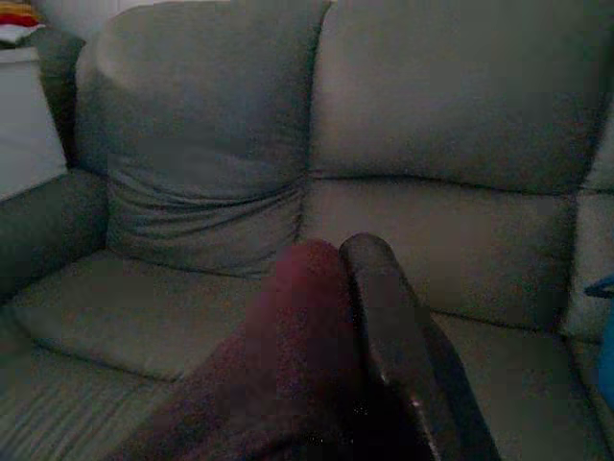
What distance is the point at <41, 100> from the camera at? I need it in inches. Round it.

34 in

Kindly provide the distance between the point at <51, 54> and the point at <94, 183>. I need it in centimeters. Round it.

37 cm

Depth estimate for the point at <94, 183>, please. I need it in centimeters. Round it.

93 cm

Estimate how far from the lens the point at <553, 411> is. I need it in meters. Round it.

0.53 m

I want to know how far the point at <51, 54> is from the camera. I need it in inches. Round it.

39 in

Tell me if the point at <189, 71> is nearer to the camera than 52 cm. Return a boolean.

False

